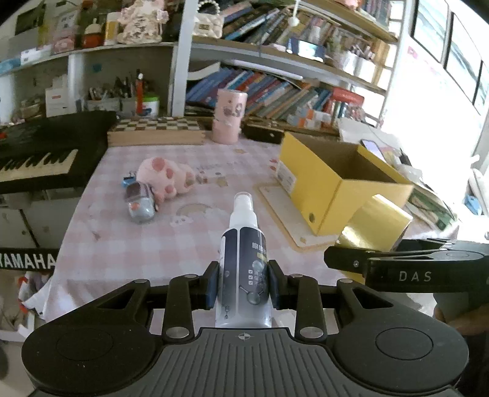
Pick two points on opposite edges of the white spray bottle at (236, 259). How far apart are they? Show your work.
Real span ≈ 2.9 cm
Edge pixels: (219, 259), (267, 260)
Apparent span = √((267 − 219)² + (260 − 259)²) = 48 px
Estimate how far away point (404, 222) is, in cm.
15.5
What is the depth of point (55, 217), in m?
0.808
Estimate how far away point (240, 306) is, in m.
0.112
